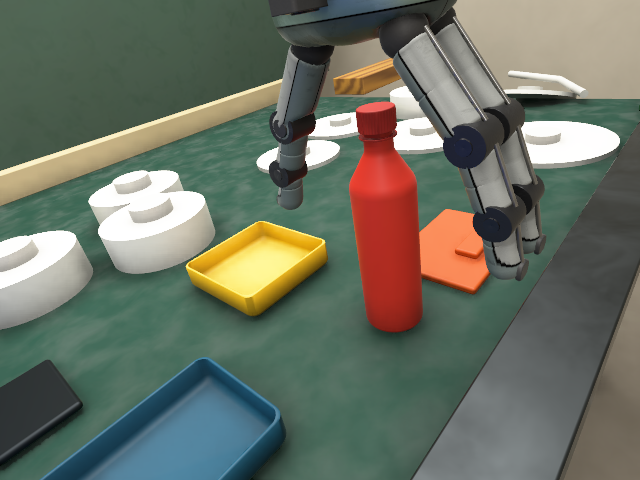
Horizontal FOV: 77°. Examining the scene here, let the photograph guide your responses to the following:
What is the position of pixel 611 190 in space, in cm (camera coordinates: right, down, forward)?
(31.7, -5.4, 44.0)

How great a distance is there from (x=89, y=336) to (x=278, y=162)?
0.31m

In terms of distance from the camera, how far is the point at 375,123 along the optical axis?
0.28 meters

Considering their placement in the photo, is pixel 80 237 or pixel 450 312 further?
pixel 80 237

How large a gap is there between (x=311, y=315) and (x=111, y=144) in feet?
2.79

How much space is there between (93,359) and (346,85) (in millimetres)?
1109

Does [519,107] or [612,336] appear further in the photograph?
[612,336]

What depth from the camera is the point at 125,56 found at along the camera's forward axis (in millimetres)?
1274

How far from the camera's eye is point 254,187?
2.364 feet

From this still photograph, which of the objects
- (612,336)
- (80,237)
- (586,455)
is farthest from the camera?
(586,455)

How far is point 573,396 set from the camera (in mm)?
241

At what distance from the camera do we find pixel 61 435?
32.1cm

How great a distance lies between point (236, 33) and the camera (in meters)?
1.54

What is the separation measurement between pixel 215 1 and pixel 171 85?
35.1 cm

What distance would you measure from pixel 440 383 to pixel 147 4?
1450 millimetres

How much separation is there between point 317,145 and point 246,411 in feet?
2.08

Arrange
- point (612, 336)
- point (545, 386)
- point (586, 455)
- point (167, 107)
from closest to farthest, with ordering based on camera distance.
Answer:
point (545, 386) < point (612, 336) < point (586, 455) < point (167, 107)

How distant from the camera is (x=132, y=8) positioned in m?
1.26

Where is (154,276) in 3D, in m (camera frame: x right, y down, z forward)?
(-0.209, 0.046, 0.511)

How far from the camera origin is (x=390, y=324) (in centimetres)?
35.1

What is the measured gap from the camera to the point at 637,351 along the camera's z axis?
1.14 meters

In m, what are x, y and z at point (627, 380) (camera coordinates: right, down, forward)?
(0.813, 0.371, 1.070)

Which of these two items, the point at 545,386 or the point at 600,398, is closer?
the point at 545,386
